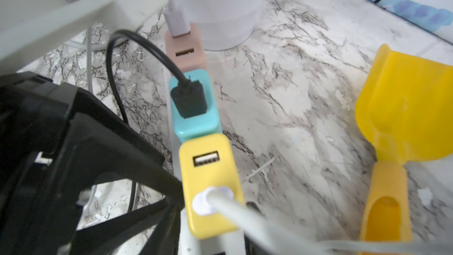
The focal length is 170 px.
vertical offset, wrist-cam image, gripper line to the yellow scoop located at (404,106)
I need it in centimeters. Number only. Positive means up.
2.9
what's the forward distance to the yellow charger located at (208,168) from the fingertips along the gripper's pointing direction
I need it in centimeters. Number only.
0.7
Sideways, where's the yellow scoop compared to the fingertips, in centimeters? Number only. Count left as positive.
-16.5
